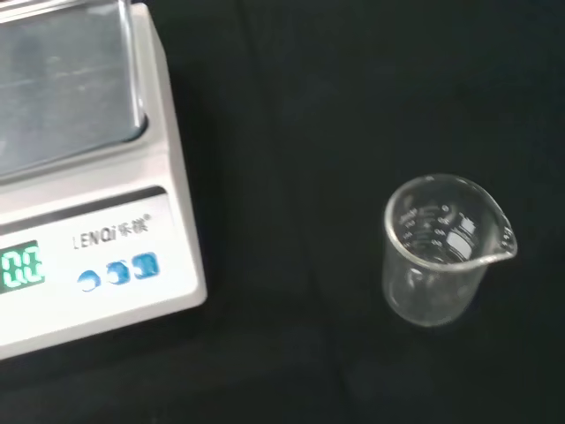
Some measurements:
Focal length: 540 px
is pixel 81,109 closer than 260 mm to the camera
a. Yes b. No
b.
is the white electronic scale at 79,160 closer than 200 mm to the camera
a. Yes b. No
b.
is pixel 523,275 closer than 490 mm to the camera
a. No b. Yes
b.
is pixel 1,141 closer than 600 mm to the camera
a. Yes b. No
a.
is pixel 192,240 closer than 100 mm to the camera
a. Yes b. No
b.
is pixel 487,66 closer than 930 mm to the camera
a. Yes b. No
a.
